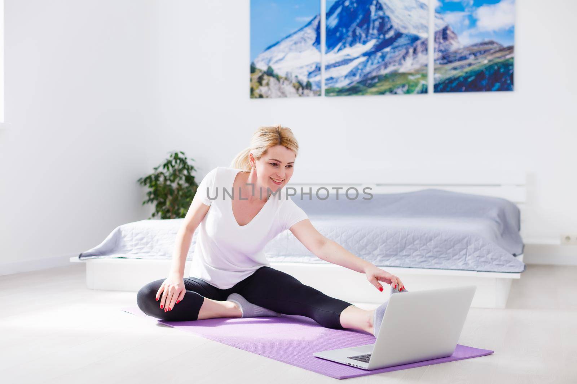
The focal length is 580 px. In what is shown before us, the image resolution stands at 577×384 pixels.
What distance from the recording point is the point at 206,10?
5.09 meters

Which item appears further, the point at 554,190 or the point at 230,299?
the point at 554,190

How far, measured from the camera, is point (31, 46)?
382 centimetres

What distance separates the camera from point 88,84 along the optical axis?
14.4 feet

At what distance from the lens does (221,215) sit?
86.1 inches

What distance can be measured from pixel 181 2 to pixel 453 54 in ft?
7.86

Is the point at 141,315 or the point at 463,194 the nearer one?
the point at 141,315

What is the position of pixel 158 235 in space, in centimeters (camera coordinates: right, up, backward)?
(-67, -23, -302)

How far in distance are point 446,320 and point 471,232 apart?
40.4 inches

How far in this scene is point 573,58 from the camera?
425 centimetres

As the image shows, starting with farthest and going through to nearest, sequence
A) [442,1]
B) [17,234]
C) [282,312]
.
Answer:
1. [442,1]
2. [17,234]
3. [282,312]

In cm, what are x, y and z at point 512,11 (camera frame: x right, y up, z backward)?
(167, 135, -435)

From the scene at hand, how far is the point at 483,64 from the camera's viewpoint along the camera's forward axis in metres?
4.41

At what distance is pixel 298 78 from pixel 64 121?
6.12 feet

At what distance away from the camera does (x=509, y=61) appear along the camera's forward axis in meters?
4.35

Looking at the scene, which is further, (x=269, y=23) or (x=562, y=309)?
(x=269, y=23)

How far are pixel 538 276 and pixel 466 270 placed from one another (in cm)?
132

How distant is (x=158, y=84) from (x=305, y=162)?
1545mm

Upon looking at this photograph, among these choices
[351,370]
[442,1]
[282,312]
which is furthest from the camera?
[442,1]

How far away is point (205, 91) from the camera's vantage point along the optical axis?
5.10 metres

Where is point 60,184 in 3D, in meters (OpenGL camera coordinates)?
(-1.60, 0.05, -4.09)

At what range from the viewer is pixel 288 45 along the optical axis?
4.84 meters

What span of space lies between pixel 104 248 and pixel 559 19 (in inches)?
140
